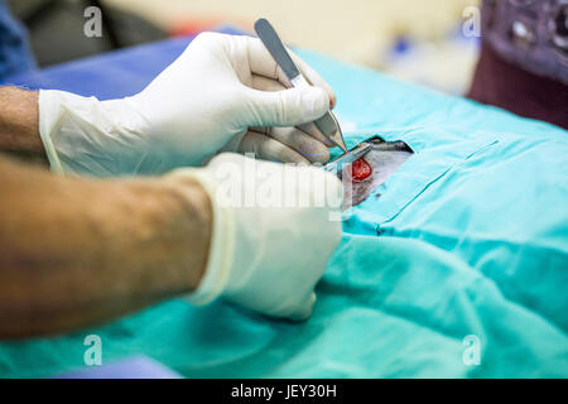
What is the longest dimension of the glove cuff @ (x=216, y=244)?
7.5 cm
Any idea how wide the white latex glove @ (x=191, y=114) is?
8.7 cm
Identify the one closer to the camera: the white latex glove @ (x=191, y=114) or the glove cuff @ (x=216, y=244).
the glove cuff
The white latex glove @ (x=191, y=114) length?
23.8 cm
